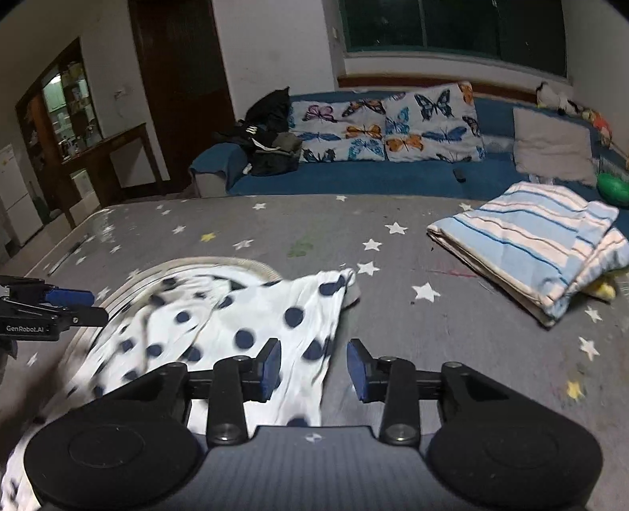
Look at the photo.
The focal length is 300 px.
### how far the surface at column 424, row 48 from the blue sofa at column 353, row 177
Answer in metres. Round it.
1.7 m

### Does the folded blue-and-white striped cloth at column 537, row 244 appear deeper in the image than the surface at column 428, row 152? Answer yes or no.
No

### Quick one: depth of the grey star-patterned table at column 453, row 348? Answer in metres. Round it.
0.2 m

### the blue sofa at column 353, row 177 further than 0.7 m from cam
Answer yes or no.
Yes

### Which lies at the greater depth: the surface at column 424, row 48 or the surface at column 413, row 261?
The surface at column 424, row 48

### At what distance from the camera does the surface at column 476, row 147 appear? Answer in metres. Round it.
1.5 m

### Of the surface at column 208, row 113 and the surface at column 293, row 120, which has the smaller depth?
The surface at column 293, row 120

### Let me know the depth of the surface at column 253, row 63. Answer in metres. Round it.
1.8 m

